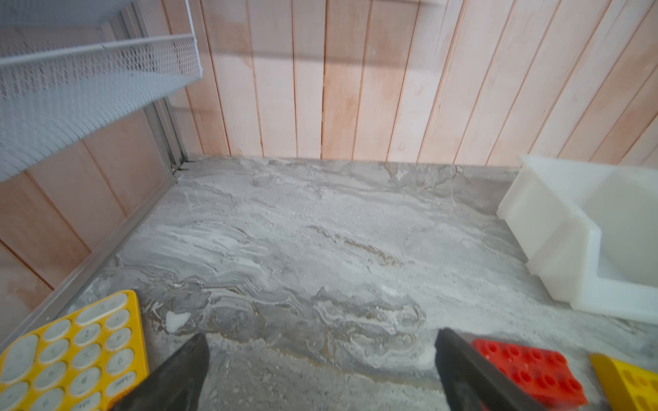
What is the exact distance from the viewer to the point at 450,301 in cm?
23.0

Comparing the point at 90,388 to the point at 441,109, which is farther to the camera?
the point at 441,109

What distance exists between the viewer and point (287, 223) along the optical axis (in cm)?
30.7

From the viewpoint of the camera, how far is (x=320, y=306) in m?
0.222

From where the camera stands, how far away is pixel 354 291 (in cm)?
23.5

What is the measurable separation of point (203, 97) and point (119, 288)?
327 mm

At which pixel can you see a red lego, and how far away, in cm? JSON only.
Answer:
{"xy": [527, 370], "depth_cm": 16.9}

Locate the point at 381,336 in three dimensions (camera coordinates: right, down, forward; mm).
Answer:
(52, 102, 203)

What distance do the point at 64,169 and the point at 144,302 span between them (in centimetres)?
20.5

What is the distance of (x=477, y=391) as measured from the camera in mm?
70

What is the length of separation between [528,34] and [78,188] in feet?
2.263

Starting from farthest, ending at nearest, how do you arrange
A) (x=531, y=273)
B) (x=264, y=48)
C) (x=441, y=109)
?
(x=441, y=109)
(x=264, y=48)
(x=531, y=273)

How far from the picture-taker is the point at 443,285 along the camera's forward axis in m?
0.244

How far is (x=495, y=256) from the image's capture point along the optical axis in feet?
0.903

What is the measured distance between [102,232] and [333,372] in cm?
36.9

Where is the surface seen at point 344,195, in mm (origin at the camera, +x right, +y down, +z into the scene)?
(34, -24, 358)

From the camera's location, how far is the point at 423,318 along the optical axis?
0.216m

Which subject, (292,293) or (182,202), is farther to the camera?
(182,202)
